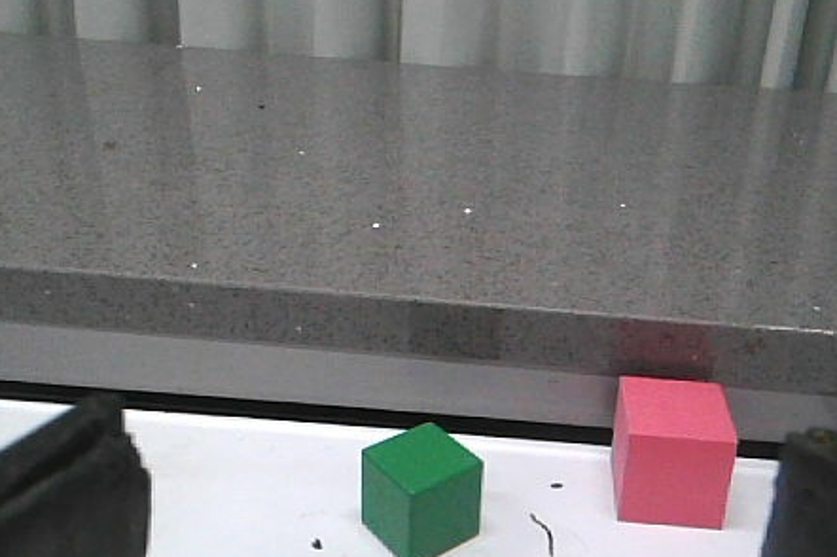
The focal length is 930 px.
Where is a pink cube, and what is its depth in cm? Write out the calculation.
Location: (675, 431)
Edges: (668, 524), (680, 381)
Size in pixels = sqrt((680 - 668)^2 + (524 - 381)^2) = 144 px
Physical size ≈ 8.2 cm
Distance = focal length * physical size / size in pixels = 930 * 8.2 / 144 = 53.0 cm
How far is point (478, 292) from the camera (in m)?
0.57
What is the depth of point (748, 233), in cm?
68.4
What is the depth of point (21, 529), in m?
0.08
